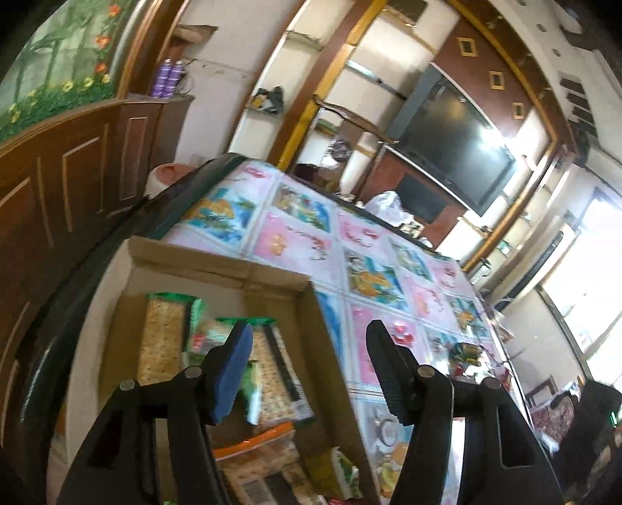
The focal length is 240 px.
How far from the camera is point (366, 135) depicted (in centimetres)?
142.2

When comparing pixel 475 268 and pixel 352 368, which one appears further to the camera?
pixel 475 268

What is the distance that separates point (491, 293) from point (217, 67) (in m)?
3.65

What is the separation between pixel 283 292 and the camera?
0.26 metres

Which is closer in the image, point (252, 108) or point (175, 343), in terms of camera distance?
point (175, 343)

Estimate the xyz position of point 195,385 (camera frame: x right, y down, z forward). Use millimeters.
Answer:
(-37, 41, 64)

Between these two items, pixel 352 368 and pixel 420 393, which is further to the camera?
pixel 352 368

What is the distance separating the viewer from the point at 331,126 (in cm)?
133.5

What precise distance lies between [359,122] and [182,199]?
3.040 feet

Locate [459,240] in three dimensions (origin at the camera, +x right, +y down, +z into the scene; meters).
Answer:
(1.504, -0.213, 2.058)

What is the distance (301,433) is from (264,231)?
0.922ft

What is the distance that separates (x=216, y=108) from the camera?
121.1cm

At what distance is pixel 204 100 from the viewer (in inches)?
45.99

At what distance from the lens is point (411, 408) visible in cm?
6.1

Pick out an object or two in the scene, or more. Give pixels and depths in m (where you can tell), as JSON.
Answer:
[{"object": "orange-topped pack", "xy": [257, 447], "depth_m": 0.124}, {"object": "cardboard box", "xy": [272, 278], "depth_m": 0.252}, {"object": "yellow-green pack", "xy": [334, 472]}, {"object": "green-edged cracker pack", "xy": [161, 338], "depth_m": 0.149}]

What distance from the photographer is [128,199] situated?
1.07 m

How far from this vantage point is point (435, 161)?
1415 mm

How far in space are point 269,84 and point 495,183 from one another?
1.90m
